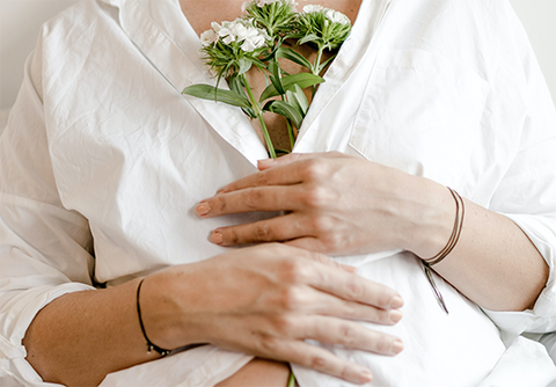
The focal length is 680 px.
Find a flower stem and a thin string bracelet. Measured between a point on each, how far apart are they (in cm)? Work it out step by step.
Flower stem: at (260, 117), depth ≈ 52.1 cm
Thin string bracelet: at (446, 248), depth ≈ 49.4 cm
Gap in the image plane ≈ 16.9 cm
Depth gap = 52.1 - 49.4 = 2.7 cm
Distance = √(gap in the image plane² + depth gap²) = √(16.9² + 2.7²) = 17.1 cm
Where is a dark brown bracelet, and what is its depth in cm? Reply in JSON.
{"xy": [143, 327], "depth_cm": 47.8}
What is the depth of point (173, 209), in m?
0.516
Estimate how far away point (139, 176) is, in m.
0.521
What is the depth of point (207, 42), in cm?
52.3
